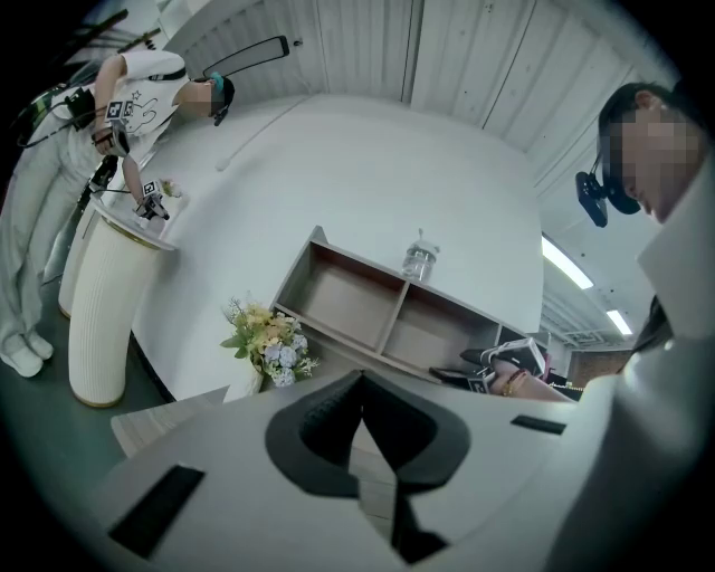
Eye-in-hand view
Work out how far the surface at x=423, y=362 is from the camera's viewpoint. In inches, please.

about 20.0 inches

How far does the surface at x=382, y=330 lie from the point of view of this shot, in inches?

about 21.1 inches

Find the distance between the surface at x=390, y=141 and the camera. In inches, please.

about 30.8 inches

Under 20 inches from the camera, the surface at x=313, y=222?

nope

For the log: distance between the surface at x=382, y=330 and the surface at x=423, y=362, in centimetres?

about 17.6 centimetres

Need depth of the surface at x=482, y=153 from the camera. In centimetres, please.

about 77.7 centimetres

